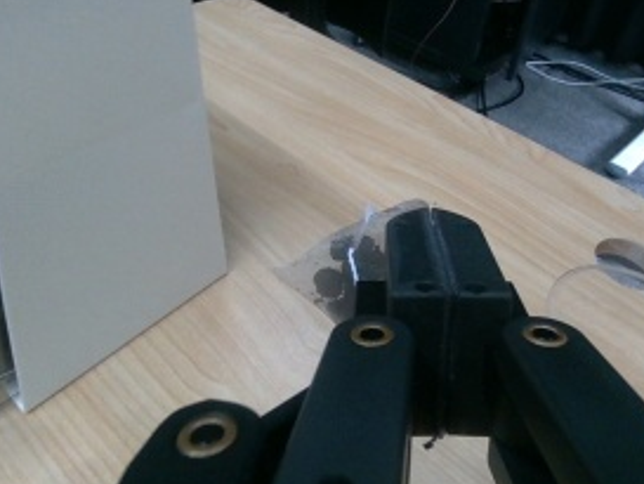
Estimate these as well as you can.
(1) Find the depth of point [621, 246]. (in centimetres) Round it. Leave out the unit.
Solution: 37
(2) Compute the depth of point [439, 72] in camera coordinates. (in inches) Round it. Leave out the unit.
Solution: 64
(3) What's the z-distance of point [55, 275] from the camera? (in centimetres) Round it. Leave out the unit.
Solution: 23
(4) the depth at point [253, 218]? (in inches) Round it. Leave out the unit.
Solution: 14
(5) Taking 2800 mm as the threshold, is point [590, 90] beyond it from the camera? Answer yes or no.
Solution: no
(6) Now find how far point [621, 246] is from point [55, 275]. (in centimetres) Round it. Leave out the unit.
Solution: 37
